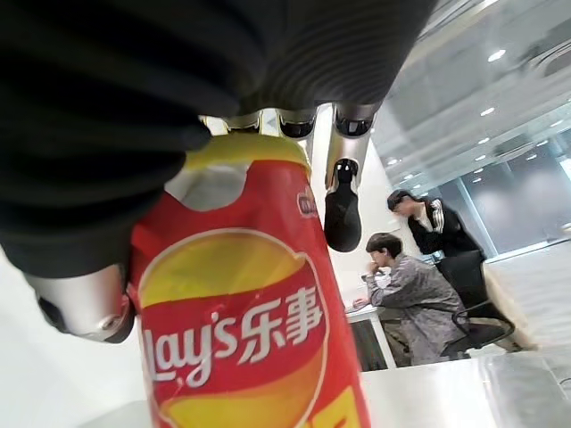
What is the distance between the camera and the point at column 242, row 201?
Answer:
around 0.083 m
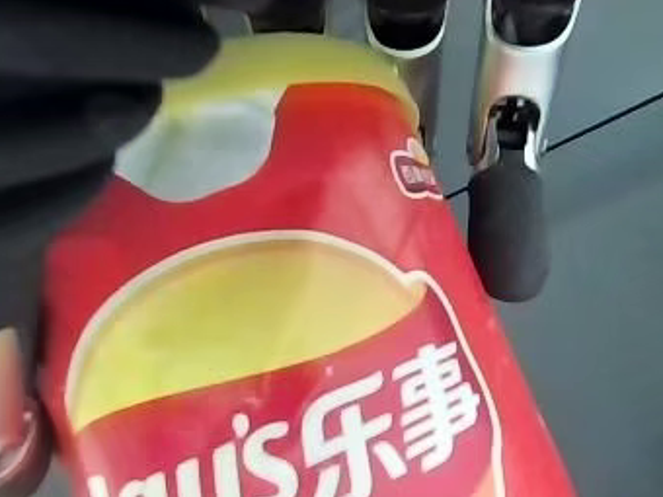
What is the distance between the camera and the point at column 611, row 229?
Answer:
around 0.318 m
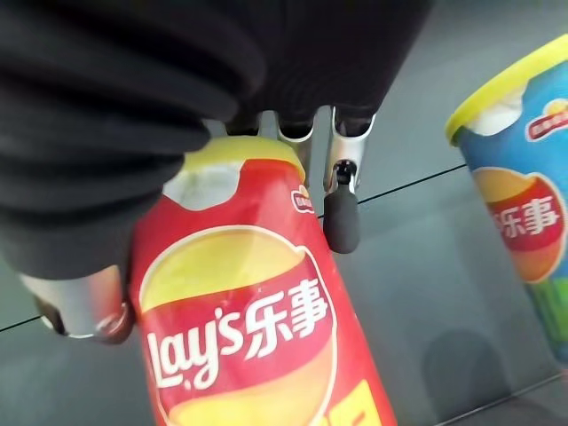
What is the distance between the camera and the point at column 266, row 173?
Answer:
around 0.088 m
